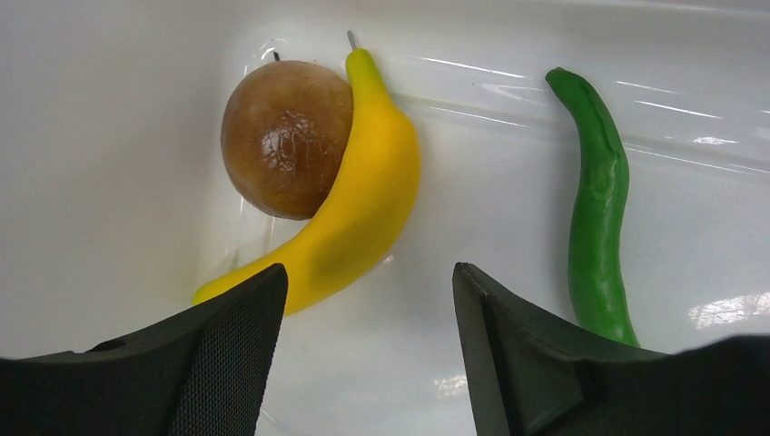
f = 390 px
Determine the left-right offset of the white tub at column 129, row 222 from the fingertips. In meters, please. 0.109 to the left
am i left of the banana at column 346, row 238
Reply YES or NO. NO
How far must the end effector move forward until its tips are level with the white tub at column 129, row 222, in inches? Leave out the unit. 1.3
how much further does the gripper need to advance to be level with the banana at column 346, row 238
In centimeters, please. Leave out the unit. 1.9
